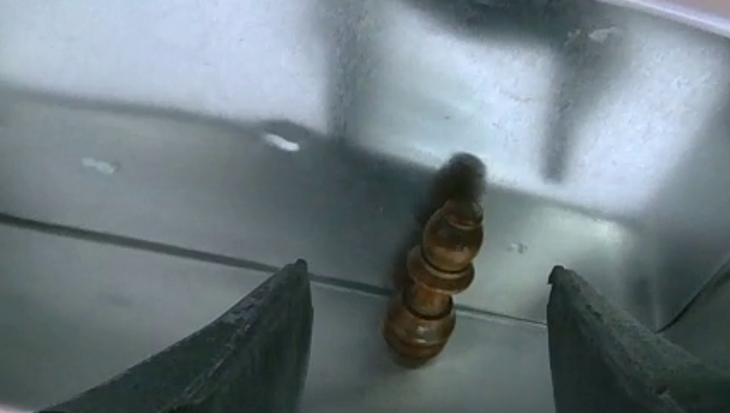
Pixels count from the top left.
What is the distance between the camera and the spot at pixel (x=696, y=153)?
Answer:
It's 5.7 inches away.
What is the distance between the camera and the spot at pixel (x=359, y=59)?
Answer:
It's 5.5 inches away.
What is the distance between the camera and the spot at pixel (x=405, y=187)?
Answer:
It's 6.4 inches away.
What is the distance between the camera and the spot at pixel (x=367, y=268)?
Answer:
It's 7.2 inches away.
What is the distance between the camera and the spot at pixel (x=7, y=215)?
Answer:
It's 7.2 inches away.
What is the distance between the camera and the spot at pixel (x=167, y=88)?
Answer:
It's 5.9 inches away.
